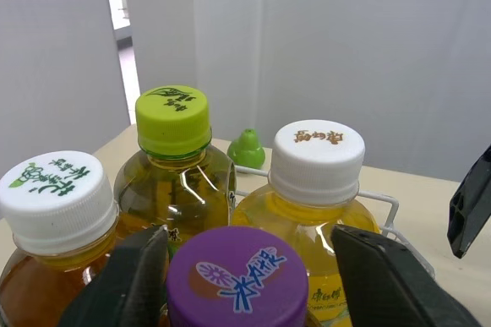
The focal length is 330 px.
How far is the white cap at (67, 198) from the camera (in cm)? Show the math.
Actual size ≈ 3.0 cm
Edges: (6, 219), (109, 185)
Apparent size = √((109 - 6)² + (219 - 185)²) = 108 px
Depth = focal length × actual size / apparent size = 330 × 3.0 / 108 = 9.2 cm
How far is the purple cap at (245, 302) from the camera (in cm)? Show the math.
Actual size ≈ 2.8 cm
Edges: (168, 302), (306, 302)
Apparent size = 306 - 168 = 138 px
Depth = focal length × actual size / apparent size = 330 × 2.8 / 138 = 6.7 cm
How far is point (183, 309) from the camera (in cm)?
6.5
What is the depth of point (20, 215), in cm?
9.1
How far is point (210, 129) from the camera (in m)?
0.15
